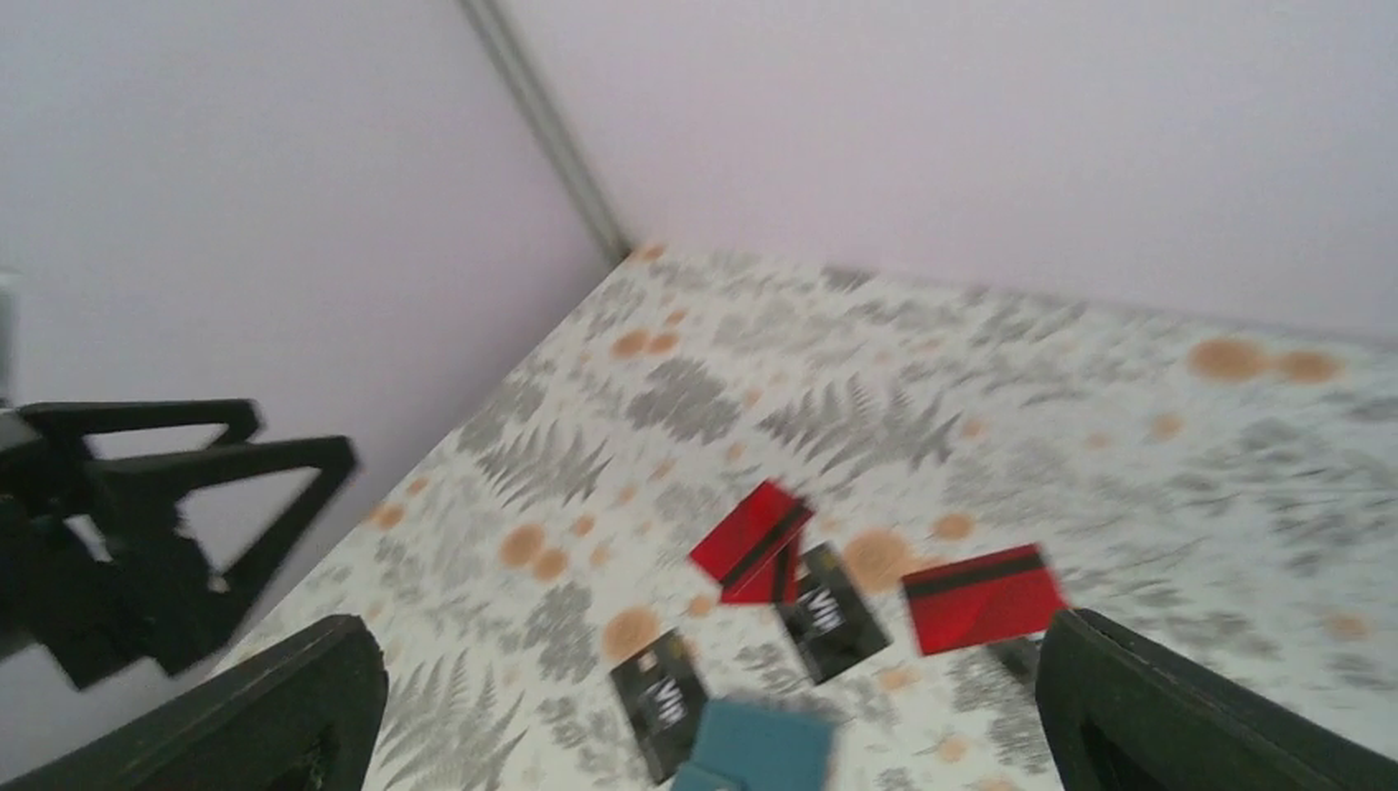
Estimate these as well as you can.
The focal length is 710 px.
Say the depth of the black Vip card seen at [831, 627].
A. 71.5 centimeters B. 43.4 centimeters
B
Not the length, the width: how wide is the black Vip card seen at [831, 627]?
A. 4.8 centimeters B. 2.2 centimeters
A
